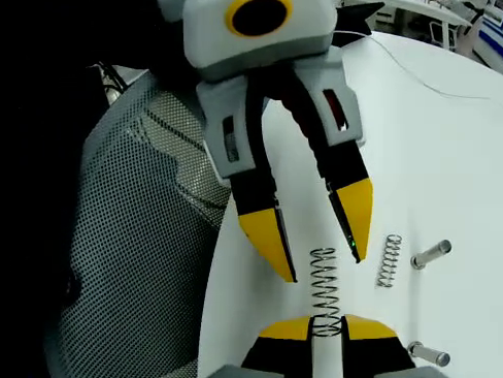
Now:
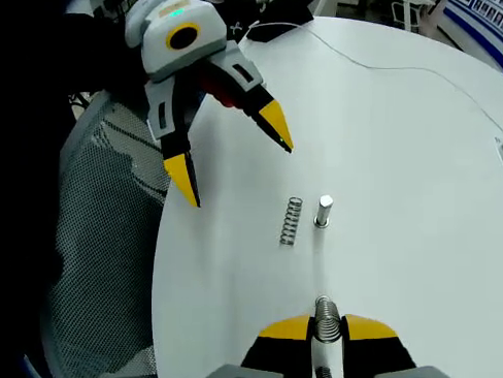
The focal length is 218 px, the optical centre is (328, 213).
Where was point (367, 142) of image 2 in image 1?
[454, 176]
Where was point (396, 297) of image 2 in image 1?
[478, 337]
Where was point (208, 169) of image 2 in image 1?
[285, 190]
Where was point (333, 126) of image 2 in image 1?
[421, 156]
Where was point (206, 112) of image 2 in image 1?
[275, 119]
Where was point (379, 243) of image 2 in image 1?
[469, 284]
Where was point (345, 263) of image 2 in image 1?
[440, 306]
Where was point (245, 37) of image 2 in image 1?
hidden
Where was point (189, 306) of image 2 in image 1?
hidden
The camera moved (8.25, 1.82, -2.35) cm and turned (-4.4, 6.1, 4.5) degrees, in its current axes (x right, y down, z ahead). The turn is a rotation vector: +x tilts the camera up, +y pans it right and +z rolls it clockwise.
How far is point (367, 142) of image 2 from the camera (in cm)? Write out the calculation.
Match in image 1: (454, 176)
Lens distortion: too large to triangulate
Estimated depth ~ 29.1 cm
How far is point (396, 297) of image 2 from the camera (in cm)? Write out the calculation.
Match in image 1: (478, 337)
Lens distortion: too large to triangulate
Estimated depth ~ 22.2 cm
